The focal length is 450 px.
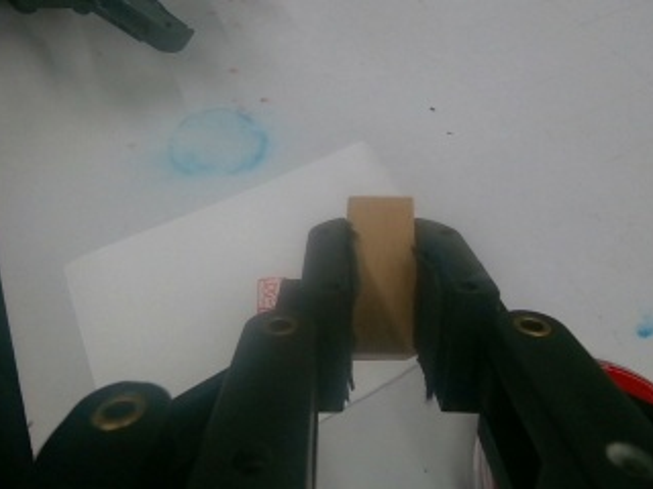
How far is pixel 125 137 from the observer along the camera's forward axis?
225mm

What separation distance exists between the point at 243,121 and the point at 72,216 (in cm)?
9.2

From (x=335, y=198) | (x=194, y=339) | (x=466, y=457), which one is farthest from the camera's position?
(x=335, y=198)

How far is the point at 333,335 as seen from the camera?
78 mm

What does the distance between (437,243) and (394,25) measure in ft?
0.730

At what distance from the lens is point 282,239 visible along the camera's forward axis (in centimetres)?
19.5

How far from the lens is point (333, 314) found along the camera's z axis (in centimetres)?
7.8

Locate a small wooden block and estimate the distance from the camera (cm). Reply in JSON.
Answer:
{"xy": [382, 276], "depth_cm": 9.7}

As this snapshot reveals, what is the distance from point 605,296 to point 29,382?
229 mm

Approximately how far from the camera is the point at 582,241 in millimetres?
195

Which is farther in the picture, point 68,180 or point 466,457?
point 68,180

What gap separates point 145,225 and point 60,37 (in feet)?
0.484

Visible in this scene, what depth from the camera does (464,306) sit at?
7.5 cm

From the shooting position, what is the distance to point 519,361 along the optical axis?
62mm

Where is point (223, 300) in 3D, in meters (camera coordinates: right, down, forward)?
(-0.041, 0.023, 0.181)

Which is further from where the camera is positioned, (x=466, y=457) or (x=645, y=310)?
(x=645, y=310)

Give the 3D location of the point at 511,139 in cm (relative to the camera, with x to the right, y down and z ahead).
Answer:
(9.5, -5.4, 22.5)

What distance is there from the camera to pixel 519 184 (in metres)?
0.211
